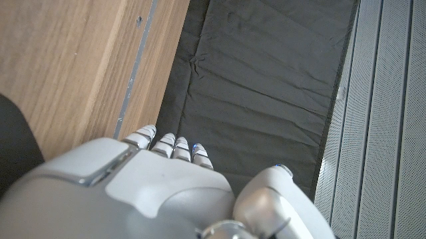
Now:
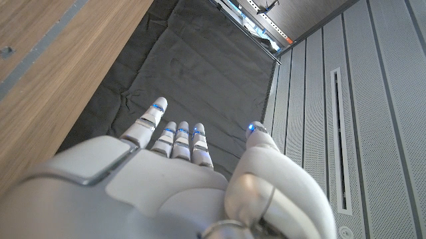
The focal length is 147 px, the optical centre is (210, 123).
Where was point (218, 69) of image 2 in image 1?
[280, 10]
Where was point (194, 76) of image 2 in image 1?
[253, 27]
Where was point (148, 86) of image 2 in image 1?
[210, 49]
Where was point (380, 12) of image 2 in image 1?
out of view
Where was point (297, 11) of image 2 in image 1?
out of view
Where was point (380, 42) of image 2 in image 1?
out of view
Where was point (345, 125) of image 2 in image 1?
out of view
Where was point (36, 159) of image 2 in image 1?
[152, 117]
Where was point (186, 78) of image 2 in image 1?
[245, 31]
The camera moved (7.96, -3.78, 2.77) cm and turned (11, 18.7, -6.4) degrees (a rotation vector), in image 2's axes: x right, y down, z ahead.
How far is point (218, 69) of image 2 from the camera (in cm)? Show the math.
Same point in image 1: (280, 10)
Lens distortion: small, but non-square pixels can throw off triangulation
Depth ≈ 85.2 cm
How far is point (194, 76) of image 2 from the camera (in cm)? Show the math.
Same point in image 1: (253, 27)
Lens distortion: small, but non-square pixels can throw off triangulation
Depth ≈ 76.5 cm
